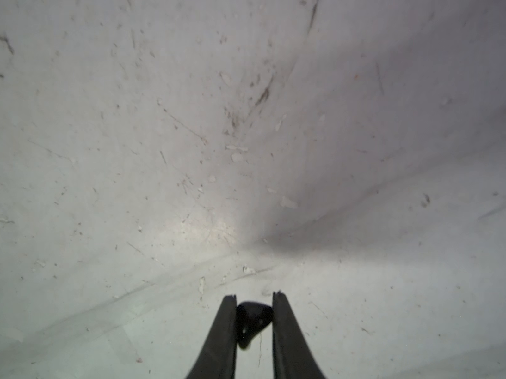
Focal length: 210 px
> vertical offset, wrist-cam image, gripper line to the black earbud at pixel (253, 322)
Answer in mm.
Down by 3 millimetres.
